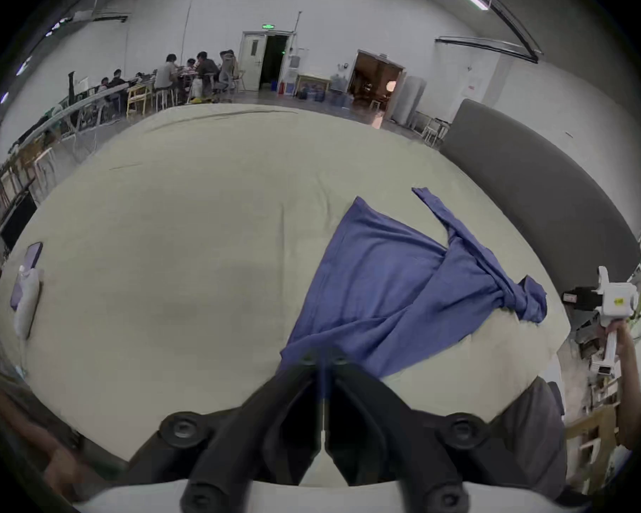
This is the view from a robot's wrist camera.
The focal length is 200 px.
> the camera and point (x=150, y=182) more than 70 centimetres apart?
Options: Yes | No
No
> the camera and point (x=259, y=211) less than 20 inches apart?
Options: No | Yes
Yes
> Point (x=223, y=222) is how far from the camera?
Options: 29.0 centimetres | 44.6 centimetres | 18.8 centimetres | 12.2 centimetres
29.0 centimetres
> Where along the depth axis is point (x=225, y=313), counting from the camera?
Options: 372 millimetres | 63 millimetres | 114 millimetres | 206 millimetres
206 millimetres
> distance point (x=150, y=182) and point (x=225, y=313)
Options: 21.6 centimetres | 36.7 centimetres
36.7 centimetres
